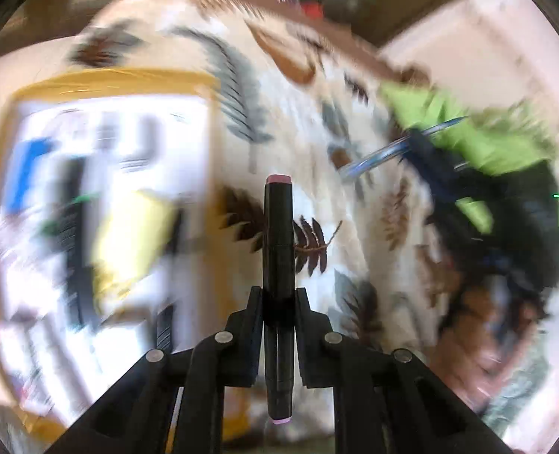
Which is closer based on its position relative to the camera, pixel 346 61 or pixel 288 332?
pixel 288 332

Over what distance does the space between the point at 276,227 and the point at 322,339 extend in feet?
0.191

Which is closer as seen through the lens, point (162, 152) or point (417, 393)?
point (417, 393)

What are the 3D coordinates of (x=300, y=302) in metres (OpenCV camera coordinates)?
(0.010, 0.035, 0.103)

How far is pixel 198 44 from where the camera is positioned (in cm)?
18.8

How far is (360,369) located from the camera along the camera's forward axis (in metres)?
0.058

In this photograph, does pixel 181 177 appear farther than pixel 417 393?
Yes

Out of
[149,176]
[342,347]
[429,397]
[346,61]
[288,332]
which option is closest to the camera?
[429,397]

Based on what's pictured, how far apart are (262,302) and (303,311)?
0.023 metres

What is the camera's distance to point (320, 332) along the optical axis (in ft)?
0.269

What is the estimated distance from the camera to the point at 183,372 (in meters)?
0.062

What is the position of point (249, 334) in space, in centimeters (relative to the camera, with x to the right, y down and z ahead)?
(-1.1, 4.1, 8.1)

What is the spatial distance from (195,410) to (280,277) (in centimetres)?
7.6

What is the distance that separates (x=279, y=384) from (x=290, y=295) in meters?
0.052

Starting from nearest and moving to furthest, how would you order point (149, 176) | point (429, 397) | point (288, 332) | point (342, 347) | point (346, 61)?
point (429, 397) < point (342, 347) < point (288, 332) < point (149, 176) < point (346, 61)

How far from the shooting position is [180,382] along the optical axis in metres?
0.060

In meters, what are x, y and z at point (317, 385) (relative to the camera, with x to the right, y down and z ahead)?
(0.012, 0.052, 0.062)

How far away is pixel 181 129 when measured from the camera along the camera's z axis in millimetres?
171

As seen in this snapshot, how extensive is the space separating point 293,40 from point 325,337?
15.99 inches

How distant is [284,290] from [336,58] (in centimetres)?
43.4

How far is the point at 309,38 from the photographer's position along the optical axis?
31.9 centimetres

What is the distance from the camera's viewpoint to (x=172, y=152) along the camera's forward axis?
0.533 feet

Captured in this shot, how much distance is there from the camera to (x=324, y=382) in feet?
0.203
